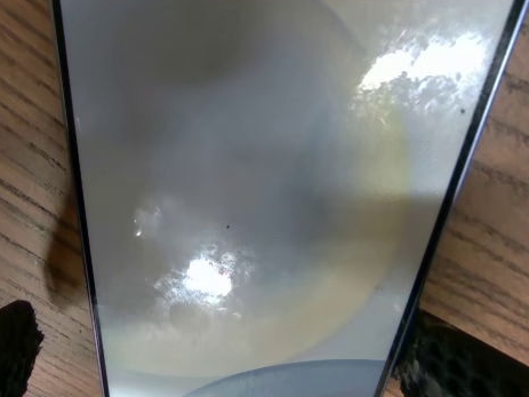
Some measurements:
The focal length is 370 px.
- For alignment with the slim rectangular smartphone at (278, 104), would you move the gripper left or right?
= right
